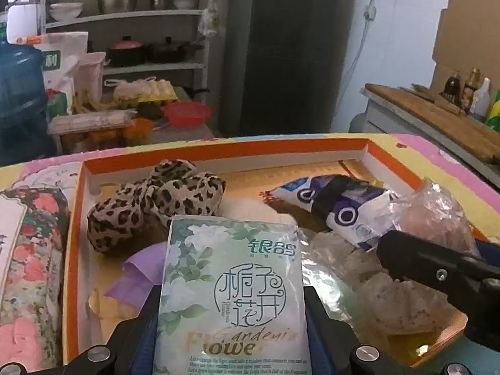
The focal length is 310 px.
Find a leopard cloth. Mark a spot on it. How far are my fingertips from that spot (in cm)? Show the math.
Where the fingertips would meet: at (236, 294), depth ≈ 13.1 cm
Leopard cloth: at (176, 187), depth ≈ 18.2 cm
Forward = object depth - fingertip depth = 18.2 - 13.1 = 5.1 cm
Right of the fingertips ≈ -3.6 cm
Down from the fingertips ≈ -5.0 cm
Total distance = sqrt(forward^2 + right^2 + down^2) = sqrt(5.1^2 + (-3.6)^2 + (-5.0)^2) = 8.0 cm
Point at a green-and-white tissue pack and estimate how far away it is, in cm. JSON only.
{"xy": [232, 353], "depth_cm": 8.8}
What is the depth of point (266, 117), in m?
1.902
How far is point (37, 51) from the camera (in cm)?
65.8
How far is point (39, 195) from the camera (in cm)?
16.1
